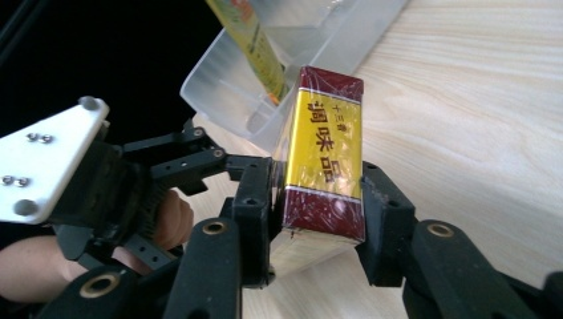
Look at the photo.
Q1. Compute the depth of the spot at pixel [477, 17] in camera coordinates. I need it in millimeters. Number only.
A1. 217

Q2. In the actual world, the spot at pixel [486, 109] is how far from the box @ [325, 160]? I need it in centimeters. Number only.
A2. 14.9

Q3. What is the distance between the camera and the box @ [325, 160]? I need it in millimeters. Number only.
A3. 89

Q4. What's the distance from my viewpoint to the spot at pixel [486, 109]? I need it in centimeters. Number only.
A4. 17.8

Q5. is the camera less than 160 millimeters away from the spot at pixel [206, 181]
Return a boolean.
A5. False

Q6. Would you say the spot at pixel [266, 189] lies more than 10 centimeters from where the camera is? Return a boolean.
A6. False

